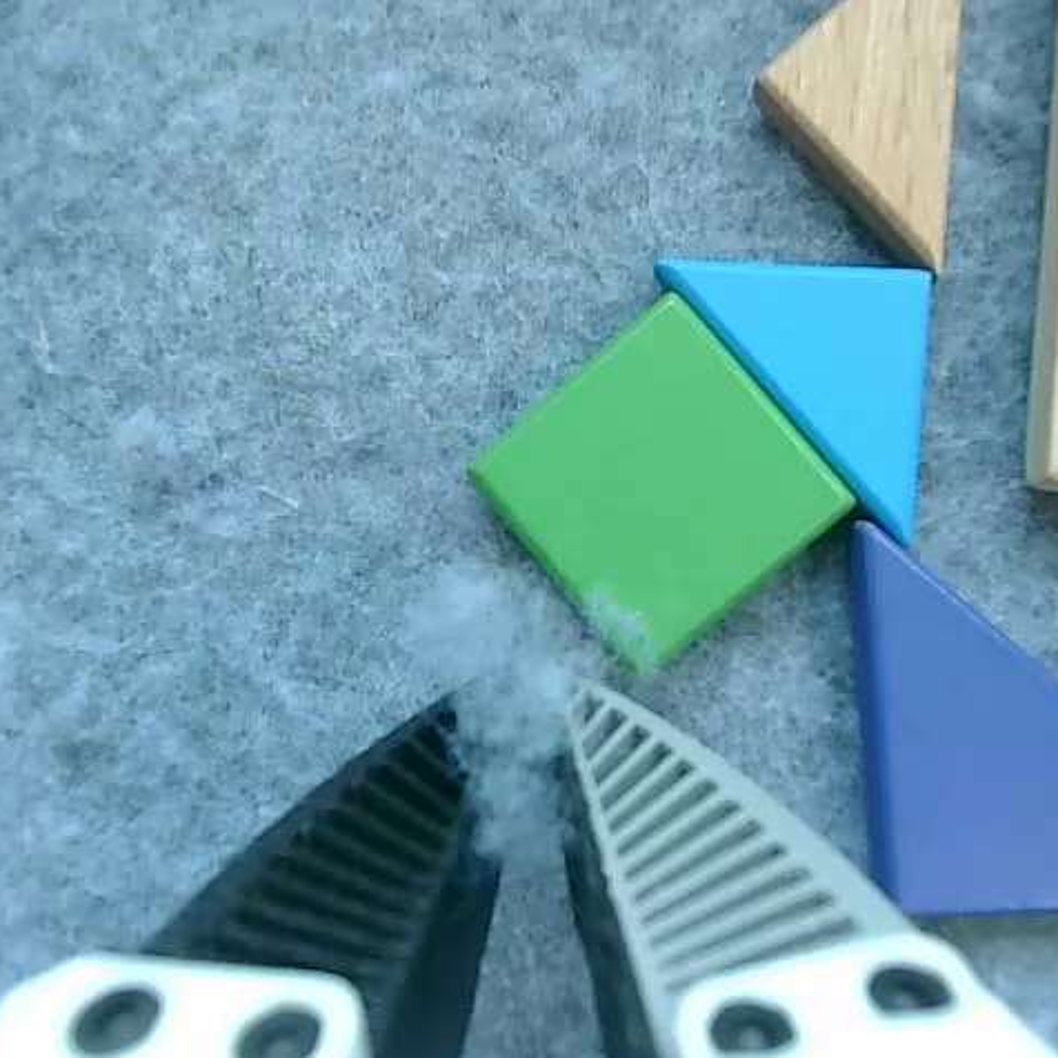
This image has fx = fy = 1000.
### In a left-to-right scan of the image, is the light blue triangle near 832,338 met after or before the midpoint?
after

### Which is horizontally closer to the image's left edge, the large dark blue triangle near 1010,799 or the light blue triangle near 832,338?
the light blue triangle

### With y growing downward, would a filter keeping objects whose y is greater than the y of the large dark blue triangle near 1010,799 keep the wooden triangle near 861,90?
no

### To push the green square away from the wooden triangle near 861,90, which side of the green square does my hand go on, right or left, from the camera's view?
right

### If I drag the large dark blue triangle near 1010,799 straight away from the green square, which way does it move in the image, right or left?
right

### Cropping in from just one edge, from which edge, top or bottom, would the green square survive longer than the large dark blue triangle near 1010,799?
bottom

